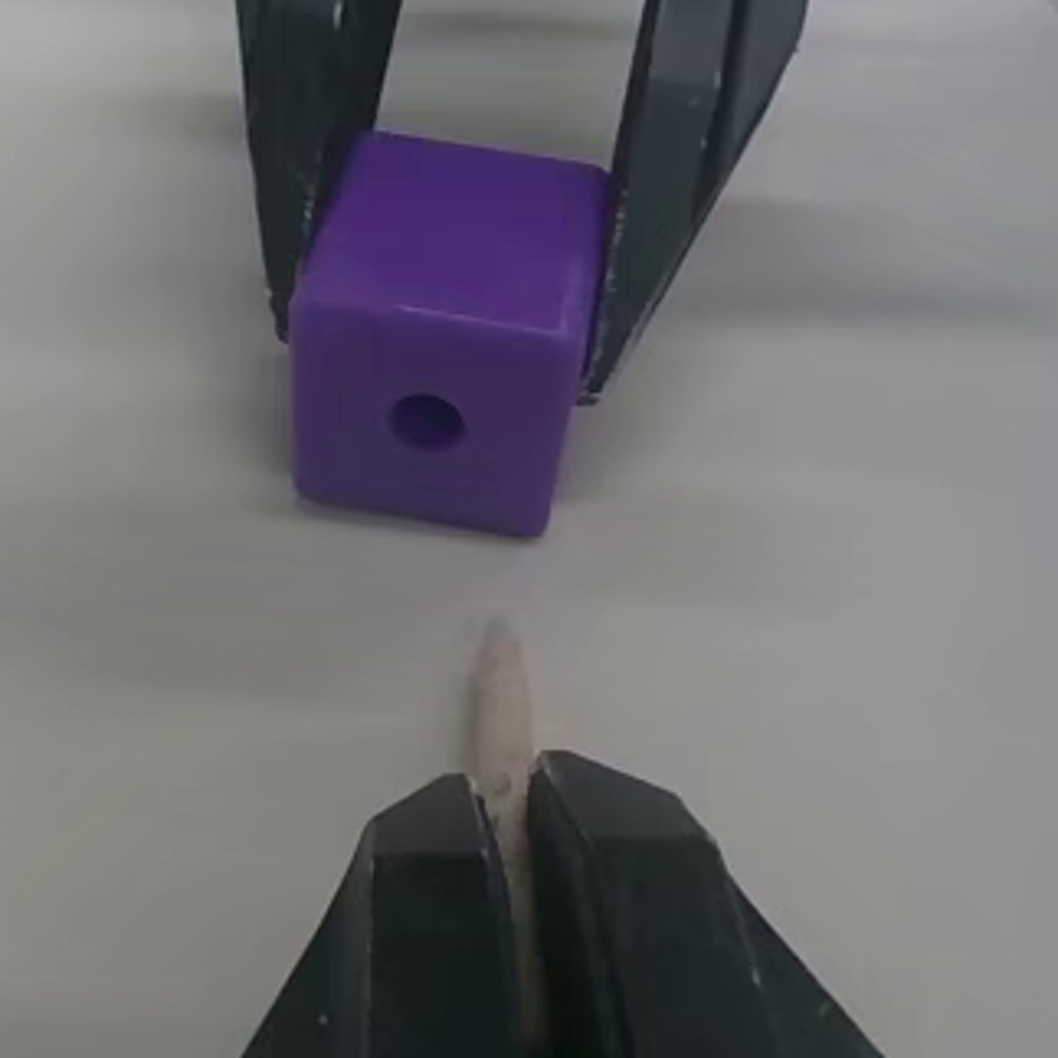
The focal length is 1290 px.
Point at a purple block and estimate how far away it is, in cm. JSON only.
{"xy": [447, 286], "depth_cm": 12.6}
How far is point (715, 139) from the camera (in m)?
0.131
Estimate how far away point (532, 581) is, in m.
0.137
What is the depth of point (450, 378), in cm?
12.7
